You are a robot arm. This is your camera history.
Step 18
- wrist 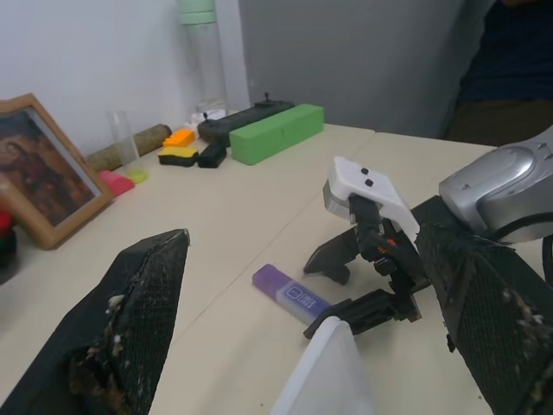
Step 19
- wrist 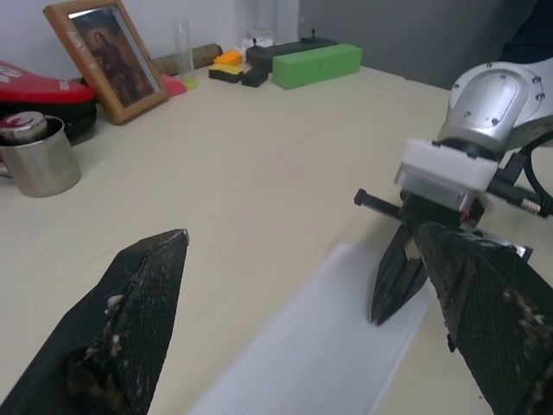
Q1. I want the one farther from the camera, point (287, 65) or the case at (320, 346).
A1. In this photo, of point (287, 65) and the case at (320, 346), the more distant one is point (287, 65).

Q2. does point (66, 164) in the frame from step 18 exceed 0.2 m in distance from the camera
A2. Yes

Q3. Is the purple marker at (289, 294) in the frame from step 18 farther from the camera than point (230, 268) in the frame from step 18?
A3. No

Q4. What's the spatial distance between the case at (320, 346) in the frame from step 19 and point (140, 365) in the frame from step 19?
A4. The Euclidean distance from the case at (320, 346) in the frame from step 19 to point (140, 365) in the frame from step 19 measures 0.212 m.

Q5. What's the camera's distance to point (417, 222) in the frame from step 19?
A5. From the lens, point (417, 222) in the frame from step 19 is about 0.232 m away.

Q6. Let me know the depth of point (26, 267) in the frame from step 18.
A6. Point (26, 267) in the frame from step 18 is at a depth of 0.402 m.

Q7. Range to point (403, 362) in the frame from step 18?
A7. Seen from the camera, point (403, 362) in the frame from step 18 lies at a depth of 0.254 m.

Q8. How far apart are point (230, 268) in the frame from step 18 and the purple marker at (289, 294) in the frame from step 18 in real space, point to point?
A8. As the crow flies, point (230, 268) in the frame from step 18 to the purple marker at (289, 294) in the frame from step 18 is 0.081 m.

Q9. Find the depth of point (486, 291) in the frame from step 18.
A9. From the lens, point (486, 291) in the frame from step 18 is about 0.070 m away.

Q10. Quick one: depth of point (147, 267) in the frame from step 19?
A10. Point (147, 267) in the frame from step 19 is at a depth of 0.073 m.

